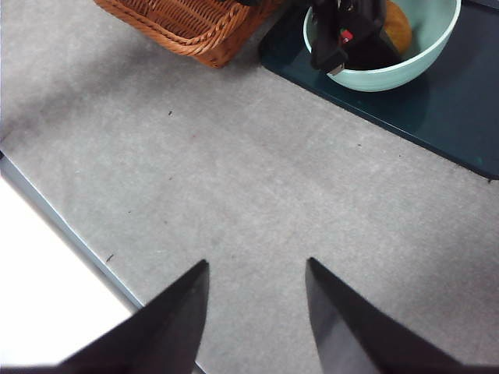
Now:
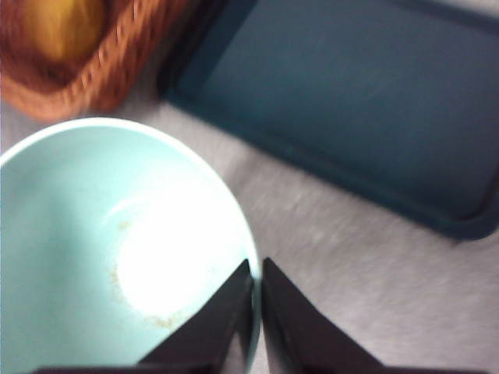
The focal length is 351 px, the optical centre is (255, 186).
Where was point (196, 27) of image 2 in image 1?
[294, 13]
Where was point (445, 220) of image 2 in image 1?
[482, 162]
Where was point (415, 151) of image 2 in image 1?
[462, 112]
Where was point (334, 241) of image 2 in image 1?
[388, 173]
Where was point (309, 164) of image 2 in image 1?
[374, 114]
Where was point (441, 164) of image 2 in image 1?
[483, 122]
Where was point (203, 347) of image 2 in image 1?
on the gripper
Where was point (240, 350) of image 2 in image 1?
on the gripper
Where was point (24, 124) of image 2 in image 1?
[149, 71]
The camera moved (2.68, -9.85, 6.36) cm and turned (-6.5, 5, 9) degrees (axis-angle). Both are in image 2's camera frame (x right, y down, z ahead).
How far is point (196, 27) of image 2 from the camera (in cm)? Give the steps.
Match in image 1: (294, 13)
Lens distortion: small
Without the rotation = (294, 13) rotated by (6.5, -5, -9) degrees = (232, -41)
Shift in y = -41 - 27 = -68 px
Pixels from centre = -41 - 186 = -227 px
Depth = (focal length · move down - pixels from centre · move ahead) / shift = (351 · (-9.85) - (-227) · 6.36) / (-68) = (-3457.35 - (-1443.72)) / (-68) = -2013.63 / (-68) = 29.6 cm
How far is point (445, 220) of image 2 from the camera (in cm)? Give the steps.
Match in image 1: (482, 162)
Lens distortion: small
Without the rotation = (482, 162) rotated by (6.5, -5, -9) degrees = (435, 92)
Shift in y = 92 - 220 = -128 px
Pixels from centre = 92 - 186 = -94 px
Depth = (focal length · move down - pixels from centre · move ahead) / shift = (351 · (-9.85) - (-94) · 6.36) / (-128) = (-3457.35 - (-597.84)) / (-128) = -2859.51 / (-128) = 22.3 cm
